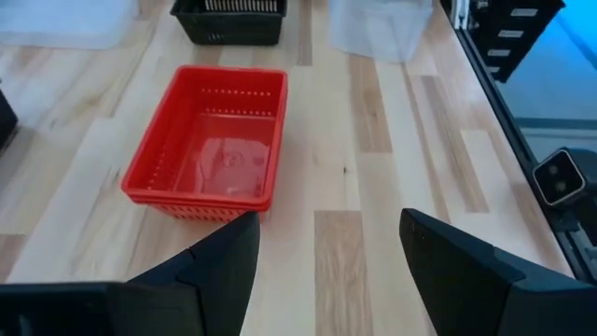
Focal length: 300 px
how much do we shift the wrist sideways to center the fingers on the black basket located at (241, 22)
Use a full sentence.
Laterally, the black basket located at (241, 22) lies away from the gripper tips by 95 mm to the left.

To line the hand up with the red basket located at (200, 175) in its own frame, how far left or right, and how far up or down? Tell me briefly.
You'd move 116 mm to the left and 56 mm down.

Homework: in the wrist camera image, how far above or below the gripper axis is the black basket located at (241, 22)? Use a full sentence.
Aligning the fingers with the black basket located at (241, 22), as seen in the wrist camera, takes a vertical move of 106 mm up.

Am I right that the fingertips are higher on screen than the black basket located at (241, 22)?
No.

